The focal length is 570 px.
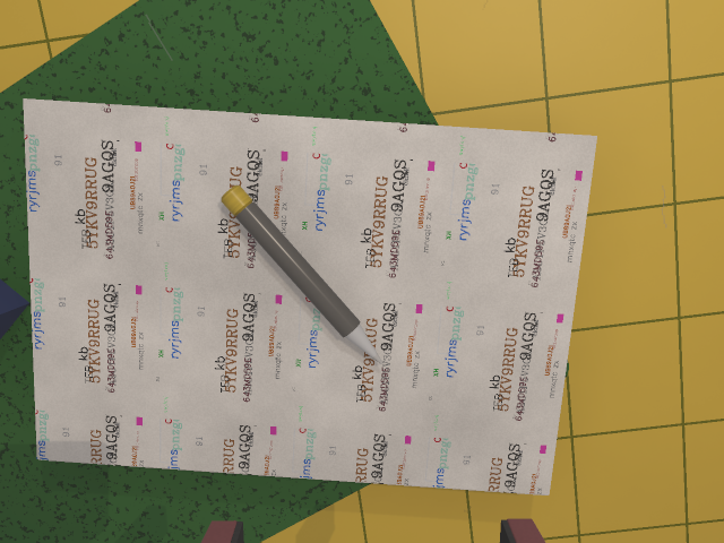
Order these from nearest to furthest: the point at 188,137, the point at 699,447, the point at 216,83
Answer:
1. the point at 188,137
2. the point at 216,83
3. the point at 699,447

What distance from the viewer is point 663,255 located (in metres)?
0.270

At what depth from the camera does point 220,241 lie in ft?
0.806

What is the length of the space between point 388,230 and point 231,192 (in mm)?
67

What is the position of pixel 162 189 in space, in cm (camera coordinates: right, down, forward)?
(-8.4, -3.5, 24.2)

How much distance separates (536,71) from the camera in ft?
0.841

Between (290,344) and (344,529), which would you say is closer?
(290,344)

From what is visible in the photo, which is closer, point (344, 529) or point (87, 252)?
point (87, 252)

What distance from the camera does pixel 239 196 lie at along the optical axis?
23.3 cm

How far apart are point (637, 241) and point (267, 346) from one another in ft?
0.583

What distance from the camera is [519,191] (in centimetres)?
24.0

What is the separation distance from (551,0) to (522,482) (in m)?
0.215

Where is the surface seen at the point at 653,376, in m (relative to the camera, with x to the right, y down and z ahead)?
(0.142, 0.051, 0.280)

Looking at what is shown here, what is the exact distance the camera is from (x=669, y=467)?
0.946 ft

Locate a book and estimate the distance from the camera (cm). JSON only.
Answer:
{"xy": [244, 345], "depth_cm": 25.4}

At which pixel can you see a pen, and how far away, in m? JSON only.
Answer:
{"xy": [296, 268], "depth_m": 0.237}

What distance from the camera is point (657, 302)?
0.898 feet

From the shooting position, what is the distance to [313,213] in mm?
243

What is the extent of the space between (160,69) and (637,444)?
0.290 metres
